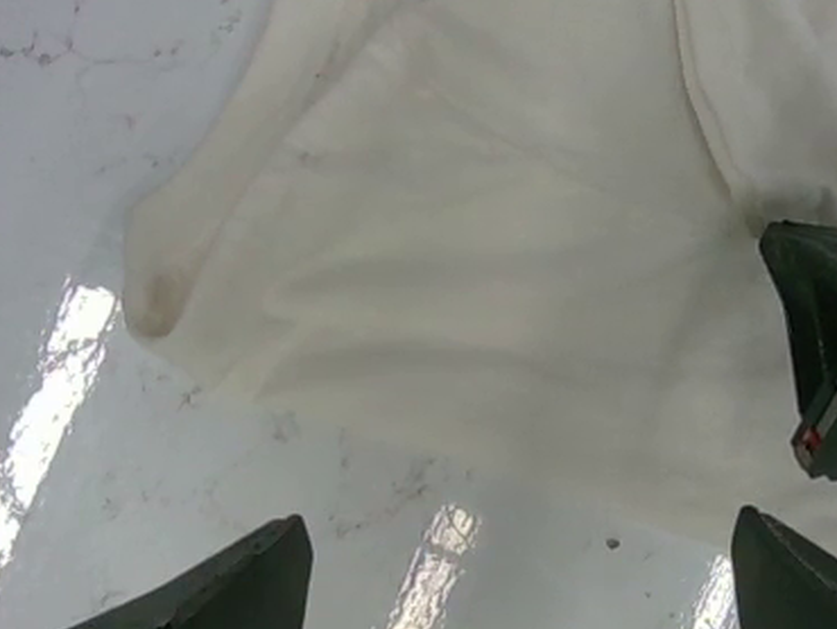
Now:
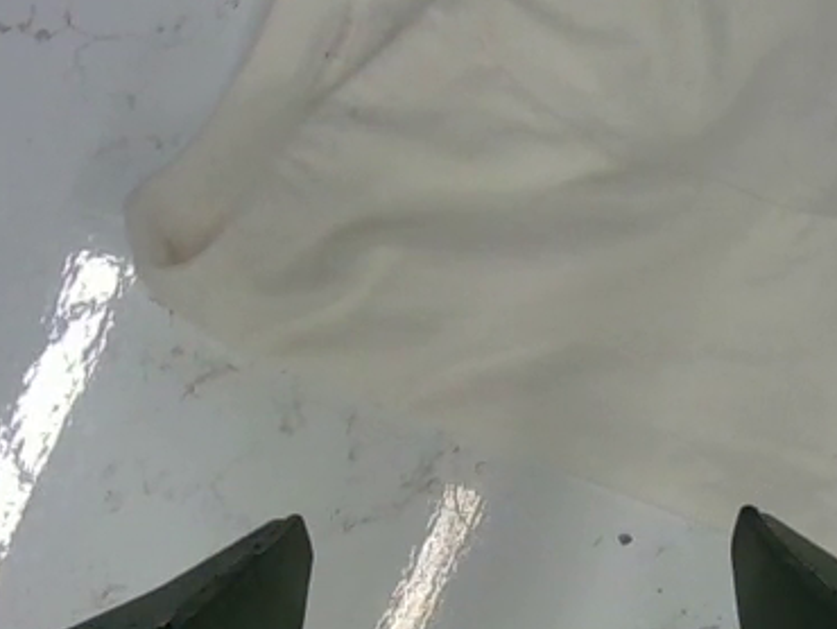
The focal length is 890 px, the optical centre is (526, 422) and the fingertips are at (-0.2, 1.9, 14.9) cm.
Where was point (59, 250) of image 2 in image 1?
[59, 264]
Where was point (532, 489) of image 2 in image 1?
[521, 496]
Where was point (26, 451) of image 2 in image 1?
[26, 460]
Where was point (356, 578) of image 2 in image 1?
[350, 582]
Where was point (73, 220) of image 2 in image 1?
[73, 235]
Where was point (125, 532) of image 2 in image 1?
[124, 538]
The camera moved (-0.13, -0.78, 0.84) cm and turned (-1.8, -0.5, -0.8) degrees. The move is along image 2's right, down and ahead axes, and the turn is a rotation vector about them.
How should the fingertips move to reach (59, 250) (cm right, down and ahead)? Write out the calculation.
In image 1: (59, 264)
Lens distortion: small
Without the rotation = (59, 264) rotated by (1.8, 0.5, 0.8) degrees = (68, 229)
Shift in y = 229 − 250 = -21 px
Pixels from centre = 229 − 422 = -193 px
Depth = (focal length × move down − pixels from centre × move ahead) ÷ shift = (890 × (-0.78) − (-193) × 0.84) ÷ (-21) = (-694.2 − (-162.12)) ÷ (-21) = -532.08 ÷ (-21) = 25.3 cm
Right of the camera = (x − centre x) × depth ÷ focal length = (59 − 526) × 25.3 ÷ 890 = -13.3 cm
Down from the camera = (y − centre y) × depth ÷ focal length = (250 − 422) × 25.3 ÷ 890 = -4.9 cm
From the fingertips = (right, down, depth) − fingertips = (-13.3, -4.9, 25.3) − (-0.2, 1.9, 14.9) = (-13.1, -6.8, 10.4) cm
If I closed now, would that point be between the fingertips? no
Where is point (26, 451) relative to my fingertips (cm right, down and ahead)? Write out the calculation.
In image 1: (26, 460)
Lens distortion: small
Without the rotation = (26, 460) rotated by (1.8, 0.5, 0.8) degrees = (36, 425)
Shift in y = 425 − 451 = -26 px
Pixels from centre = 425 − 422 = 3 px
Depth = (focal length × move down − pixels from centre × move ahead) ÷ shift = (890 × (-0.78) − 3 × 0.84) ÷ (-26) = (-694.2 − 2.52) ÷ (-26) = -696.72 ÷ (-26) = 26.8 cm
Right of the camera = (x − centre x) × depth ÷ focal length = (26 − 526) × 26.8 ÷ 890 = -15.1 cm
Down from the camera = (y − centre y) × depth ÷ focal length = (451 − 422) × 26.8 ÷ 890 = 0.9 cm
From the fingertips = (right, down, depth) − fingertips = (-15.1, 0.9, 26.8) − (-0.2, 1.9, 14.9) = (-14.9, -1.0, 11.9) cm
If I closed now, would that point be between the fingertips? no
